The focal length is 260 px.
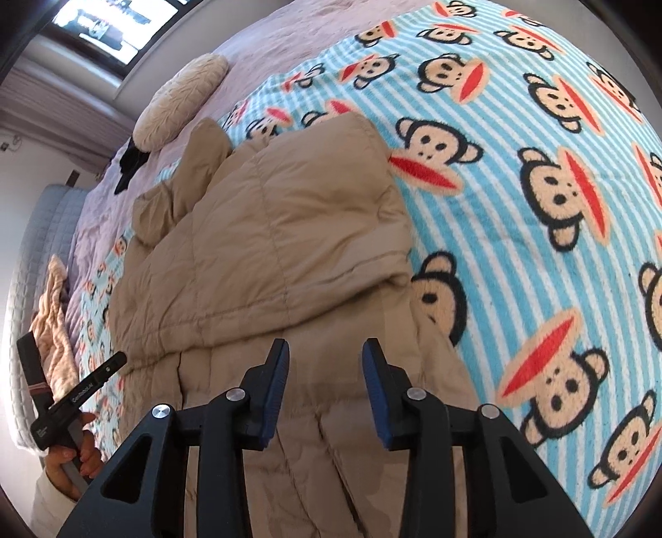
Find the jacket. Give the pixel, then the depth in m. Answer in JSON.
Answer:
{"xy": [264, 256], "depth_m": 0.184}

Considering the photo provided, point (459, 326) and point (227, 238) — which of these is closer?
point (459, 326)

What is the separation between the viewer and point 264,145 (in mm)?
249

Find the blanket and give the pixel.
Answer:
(538, 207)

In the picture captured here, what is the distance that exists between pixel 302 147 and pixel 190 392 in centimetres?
26.1

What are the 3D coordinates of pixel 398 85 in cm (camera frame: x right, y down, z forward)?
(7.9, -20.8, 20.1)

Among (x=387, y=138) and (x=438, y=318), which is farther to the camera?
(x=387, y=138)

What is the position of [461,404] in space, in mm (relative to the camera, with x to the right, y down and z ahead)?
(76, 68, 115)

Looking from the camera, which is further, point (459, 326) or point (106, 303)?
point (106, 303)

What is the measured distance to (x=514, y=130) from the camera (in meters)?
0.134

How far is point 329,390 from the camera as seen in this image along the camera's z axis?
0.149 metres

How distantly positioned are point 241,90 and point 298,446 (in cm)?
57.4

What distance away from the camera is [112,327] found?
0.355 m

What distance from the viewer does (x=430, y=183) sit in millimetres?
174

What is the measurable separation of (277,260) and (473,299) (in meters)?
0.137

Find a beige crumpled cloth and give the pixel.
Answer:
[51, 326]

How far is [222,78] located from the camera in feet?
1.572

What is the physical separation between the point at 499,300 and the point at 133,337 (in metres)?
0.414

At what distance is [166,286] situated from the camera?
0.243m

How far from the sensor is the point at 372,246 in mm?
154
